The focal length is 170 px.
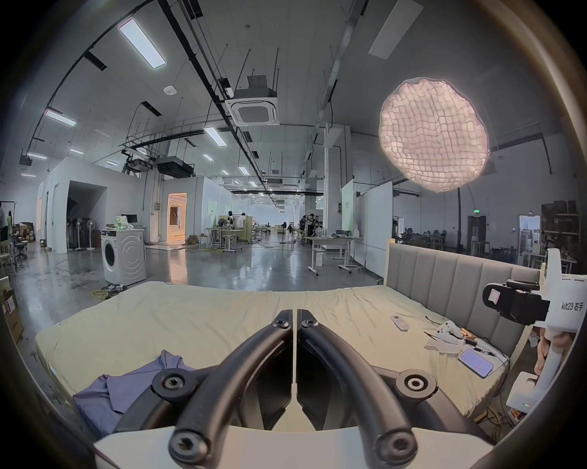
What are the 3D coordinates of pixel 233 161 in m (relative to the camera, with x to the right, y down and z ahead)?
(-2.741, -3.328, 7.158)

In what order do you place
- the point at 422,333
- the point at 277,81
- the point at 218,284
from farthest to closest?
the point at 277,81
the point at 218,284
the point at 422,333

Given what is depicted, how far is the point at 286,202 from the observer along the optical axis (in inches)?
292.73

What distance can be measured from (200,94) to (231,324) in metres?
6.296

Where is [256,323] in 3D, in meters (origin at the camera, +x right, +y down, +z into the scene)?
(-0.179, 0.421, 0.751)

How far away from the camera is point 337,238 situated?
3.529m

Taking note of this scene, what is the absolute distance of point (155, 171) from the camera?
554.7 cm

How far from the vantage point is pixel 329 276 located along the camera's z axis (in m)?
3.249

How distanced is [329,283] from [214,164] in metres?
7.125

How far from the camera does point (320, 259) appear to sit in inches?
161.20

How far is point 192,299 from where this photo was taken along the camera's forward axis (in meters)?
0.918

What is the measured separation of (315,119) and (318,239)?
15.529 ft

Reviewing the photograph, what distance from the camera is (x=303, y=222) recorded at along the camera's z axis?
23.785 ft

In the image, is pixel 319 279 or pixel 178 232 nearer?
pixel 319 279

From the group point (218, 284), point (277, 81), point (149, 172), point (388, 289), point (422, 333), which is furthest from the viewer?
point (149, 172)

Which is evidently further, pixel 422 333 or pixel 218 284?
pixel 218 284

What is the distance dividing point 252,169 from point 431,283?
26.396 feet

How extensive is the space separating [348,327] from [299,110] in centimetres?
660.9

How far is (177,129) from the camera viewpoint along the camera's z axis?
507.6cm

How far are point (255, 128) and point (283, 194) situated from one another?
3.189m

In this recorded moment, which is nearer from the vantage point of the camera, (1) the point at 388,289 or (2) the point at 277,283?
(1) the point at 388,289

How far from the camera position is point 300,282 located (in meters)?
2.915

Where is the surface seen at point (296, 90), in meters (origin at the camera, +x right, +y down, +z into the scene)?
(0.076, -4.485, 4.178)
